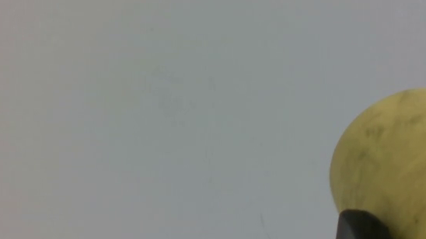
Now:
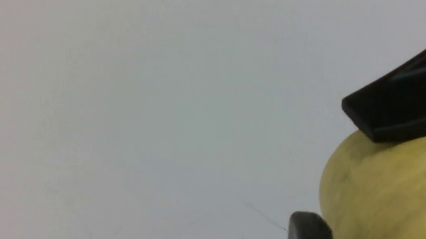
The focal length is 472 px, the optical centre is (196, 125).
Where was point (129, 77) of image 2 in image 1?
[29, 145]
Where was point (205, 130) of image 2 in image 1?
[122, 178]
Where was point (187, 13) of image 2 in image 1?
[73, 69]
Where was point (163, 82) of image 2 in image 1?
[66, 141]
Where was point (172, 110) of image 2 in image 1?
[83, 166]
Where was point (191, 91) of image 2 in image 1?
[97, 143]
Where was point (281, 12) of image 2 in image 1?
[165, 48]
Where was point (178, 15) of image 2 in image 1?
[64, 73]
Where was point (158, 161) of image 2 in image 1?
[81, 220]
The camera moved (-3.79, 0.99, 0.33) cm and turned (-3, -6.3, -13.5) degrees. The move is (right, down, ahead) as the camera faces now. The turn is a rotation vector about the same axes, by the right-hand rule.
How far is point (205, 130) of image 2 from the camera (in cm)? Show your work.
In image 1: (122, 178)
Lens distortion: small
Without the rotation = (122, 178) rotated by (3, 6.3, 13.5) degrees = (167, 140)
Disparity in x = 167 - 205 = -38 px
Pixels from centre = 167 - 196 = -29 px
Depth = (focal length * move right - pixels from centre * move ahead) / disparity = (472 * (-3.79) - (-29) * 0.33) / (-38) = (-1788.88 - (-9.57)) / (-38) = -1779.31 / (-38) = 46.8 cm
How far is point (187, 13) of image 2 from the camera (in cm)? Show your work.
In image 1: (73, 69)
Lens distortion: small
Without the rotation = (73, 69) rotated by (3, 6.3, 13.5) degrees = (145, 24)
Disparity in x = 145 - 187 = -42 px
Pixels from centre = 145 - 196 = -51 px
Depth = (focal length * move right - pixels from centre * move ahead) / disparity = (472 * (-3.79) - (-51) * 0.33) / (-42) = (-1788.88 - (-16.83)) / (-42) = -1772.05 / (-42) = 42.2 cm
